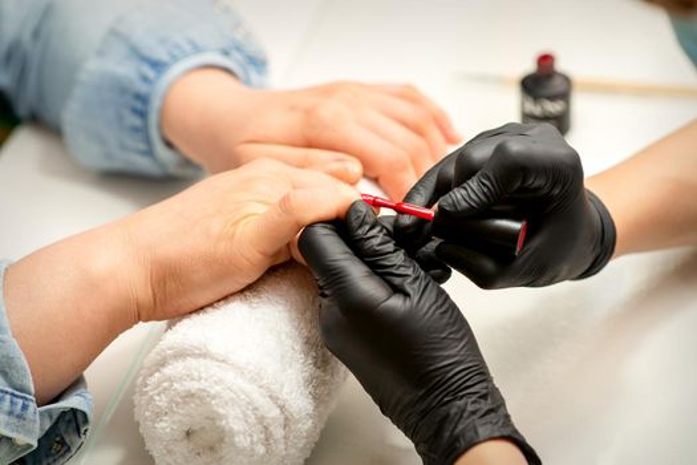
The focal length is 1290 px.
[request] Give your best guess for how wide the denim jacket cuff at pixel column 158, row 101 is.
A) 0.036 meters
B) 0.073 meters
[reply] B
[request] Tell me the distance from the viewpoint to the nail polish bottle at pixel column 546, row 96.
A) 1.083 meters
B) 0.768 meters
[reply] B
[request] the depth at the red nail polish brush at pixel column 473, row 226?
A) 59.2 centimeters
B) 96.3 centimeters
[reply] A
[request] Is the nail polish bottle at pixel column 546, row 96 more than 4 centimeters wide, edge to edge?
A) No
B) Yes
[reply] A
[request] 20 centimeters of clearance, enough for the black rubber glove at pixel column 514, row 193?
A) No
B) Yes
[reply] B
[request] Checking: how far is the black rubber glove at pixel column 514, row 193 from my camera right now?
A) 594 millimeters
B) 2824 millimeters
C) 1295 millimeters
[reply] A
